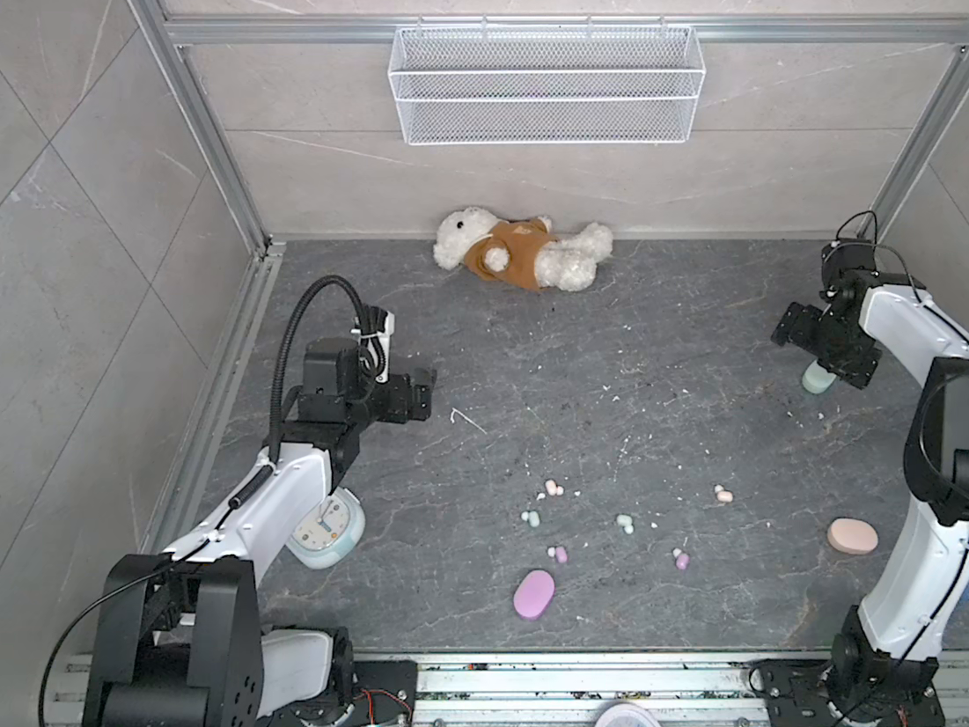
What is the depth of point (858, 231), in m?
1.274
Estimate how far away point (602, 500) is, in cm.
90.5
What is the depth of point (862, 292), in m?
0.724
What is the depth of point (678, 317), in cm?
111.5
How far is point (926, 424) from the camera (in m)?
0.554
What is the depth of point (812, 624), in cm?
80.8
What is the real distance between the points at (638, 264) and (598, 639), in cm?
63.9
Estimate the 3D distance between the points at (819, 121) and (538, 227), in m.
0.513
